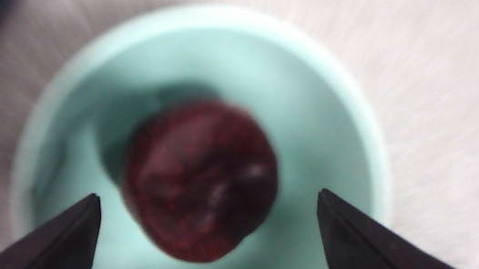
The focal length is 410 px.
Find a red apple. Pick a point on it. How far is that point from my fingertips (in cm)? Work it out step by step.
Where the fingertips would meet: at (214, 203), depth ≈ 12.3 cm
Red apple: at (198, 185), depth ≈ 13.2 cm
Forward = object depth - fingertip depth = 13.2 - 12.3 = 0.9 cm
Right of the fingertips ≈ -0.5 cm
Down from the fingertips ≈ -0.4 cm
Straight-line distance = √(forward² + right² + down²) = √(0.9² + (-0.5)² + (-0.4)²) = 1.1 cm
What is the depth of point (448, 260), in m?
0.196
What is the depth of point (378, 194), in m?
0.140
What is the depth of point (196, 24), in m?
0.139
